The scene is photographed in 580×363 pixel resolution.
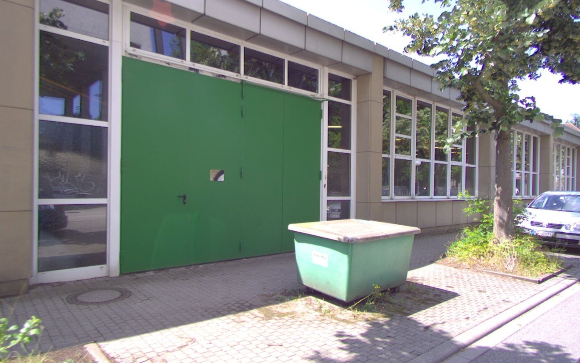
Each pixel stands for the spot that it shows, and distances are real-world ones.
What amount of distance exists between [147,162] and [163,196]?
61 cm

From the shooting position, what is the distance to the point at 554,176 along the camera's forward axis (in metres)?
19.9

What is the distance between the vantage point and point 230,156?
723 centimetres

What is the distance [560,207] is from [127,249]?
1037 cm

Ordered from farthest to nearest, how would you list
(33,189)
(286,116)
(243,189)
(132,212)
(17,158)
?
(286,116), (243,189), (132,212), (33,189), (17,158)

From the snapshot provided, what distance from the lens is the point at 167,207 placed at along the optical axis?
6.35 meters

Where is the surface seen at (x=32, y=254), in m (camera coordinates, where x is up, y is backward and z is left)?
(-0.97, -5.00, 3.57)

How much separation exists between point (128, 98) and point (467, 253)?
6759 mm

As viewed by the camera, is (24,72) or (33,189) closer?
(24,72)

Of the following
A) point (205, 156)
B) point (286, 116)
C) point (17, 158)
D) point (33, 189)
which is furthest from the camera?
point (286, 116)

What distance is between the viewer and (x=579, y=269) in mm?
7430

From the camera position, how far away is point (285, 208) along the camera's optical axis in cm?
818

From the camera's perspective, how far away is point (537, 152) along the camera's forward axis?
66.7 ft

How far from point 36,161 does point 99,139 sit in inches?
36.3

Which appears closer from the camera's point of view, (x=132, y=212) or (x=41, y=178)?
(x=41, y=178)

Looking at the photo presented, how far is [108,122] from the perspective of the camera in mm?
5748

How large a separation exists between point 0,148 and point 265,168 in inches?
181

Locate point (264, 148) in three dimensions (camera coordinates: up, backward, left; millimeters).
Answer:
(662, -7772, 534)

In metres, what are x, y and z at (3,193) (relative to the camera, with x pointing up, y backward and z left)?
(-0.15, -4.41, 3.50)

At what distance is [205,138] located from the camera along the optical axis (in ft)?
22.5

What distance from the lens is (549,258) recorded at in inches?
290

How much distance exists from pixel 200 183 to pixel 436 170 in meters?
9.10
